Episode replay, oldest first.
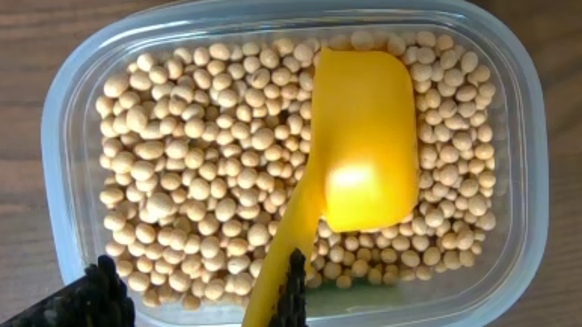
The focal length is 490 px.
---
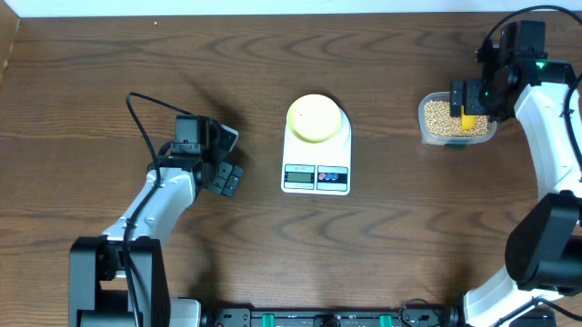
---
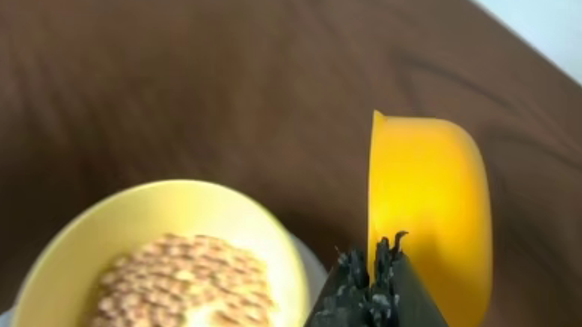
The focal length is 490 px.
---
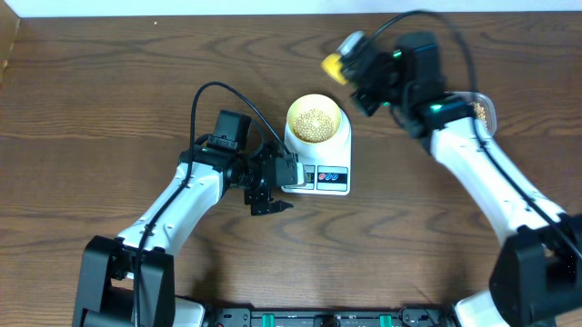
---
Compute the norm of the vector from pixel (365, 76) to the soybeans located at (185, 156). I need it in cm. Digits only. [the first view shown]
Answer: 6.5
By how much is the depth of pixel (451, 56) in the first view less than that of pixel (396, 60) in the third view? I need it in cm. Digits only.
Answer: 22.8
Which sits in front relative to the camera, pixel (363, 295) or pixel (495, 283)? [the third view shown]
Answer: pixel (363, 295)
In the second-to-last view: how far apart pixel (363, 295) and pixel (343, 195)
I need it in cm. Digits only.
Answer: 25.1
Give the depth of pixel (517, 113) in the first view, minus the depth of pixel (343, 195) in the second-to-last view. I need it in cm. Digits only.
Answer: -18.2
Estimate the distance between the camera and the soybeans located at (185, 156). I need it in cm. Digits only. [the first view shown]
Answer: 16.8
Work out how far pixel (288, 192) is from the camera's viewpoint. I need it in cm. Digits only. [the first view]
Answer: 17.4
